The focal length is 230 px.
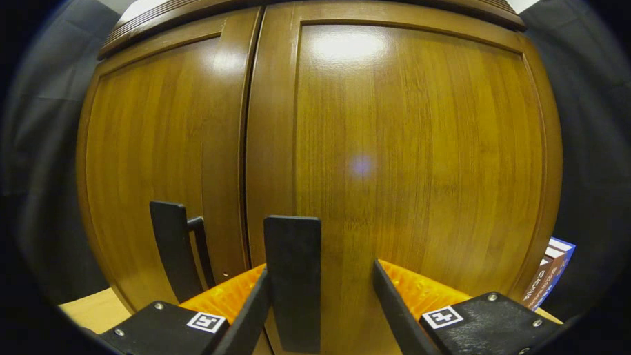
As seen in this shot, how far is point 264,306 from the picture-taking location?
0.362 ft

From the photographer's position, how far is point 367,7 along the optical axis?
0.400 feet

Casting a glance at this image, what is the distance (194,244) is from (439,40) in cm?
26.4

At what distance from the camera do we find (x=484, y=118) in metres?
0.122

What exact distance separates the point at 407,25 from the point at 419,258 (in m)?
0.200

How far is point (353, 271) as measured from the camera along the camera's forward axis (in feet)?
0.462

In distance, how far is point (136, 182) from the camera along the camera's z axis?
15.7cm

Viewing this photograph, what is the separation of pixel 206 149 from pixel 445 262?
0.652 feet

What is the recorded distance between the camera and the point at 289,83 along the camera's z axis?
13.4cm

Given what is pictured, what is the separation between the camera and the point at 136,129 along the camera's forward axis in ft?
0.504

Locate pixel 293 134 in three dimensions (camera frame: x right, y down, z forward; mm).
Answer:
(-14, -31, 137)

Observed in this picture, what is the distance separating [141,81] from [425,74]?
260mm

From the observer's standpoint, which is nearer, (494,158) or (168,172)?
(494,158)

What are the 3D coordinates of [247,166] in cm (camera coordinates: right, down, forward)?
(-4.5, -0.8, 14.1)

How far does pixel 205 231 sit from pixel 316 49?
170mm

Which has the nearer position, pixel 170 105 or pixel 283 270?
pixel 283 270

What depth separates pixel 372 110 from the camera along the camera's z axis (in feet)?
0.433

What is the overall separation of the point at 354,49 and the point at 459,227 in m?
0.162

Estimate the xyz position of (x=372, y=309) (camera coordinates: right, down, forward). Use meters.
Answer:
(0.044, 0.119, 0.141)

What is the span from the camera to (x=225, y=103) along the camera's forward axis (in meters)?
0.139
